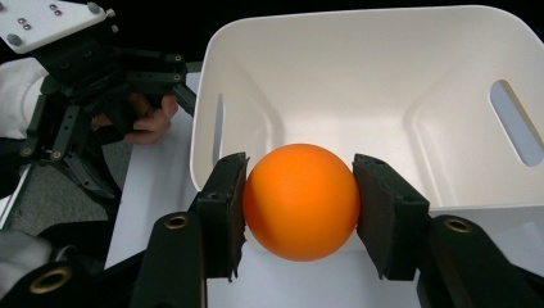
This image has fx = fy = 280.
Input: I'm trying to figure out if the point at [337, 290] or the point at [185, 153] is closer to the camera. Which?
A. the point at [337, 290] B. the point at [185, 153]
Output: A
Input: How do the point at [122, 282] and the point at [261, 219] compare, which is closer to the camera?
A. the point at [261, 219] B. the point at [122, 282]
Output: B
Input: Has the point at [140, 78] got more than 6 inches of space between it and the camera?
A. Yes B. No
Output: A
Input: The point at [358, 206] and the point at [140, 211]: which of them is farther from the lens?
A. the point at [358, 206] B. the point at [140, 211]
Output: B
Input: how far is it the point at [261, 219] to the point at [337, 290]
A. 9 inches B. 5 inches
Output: A
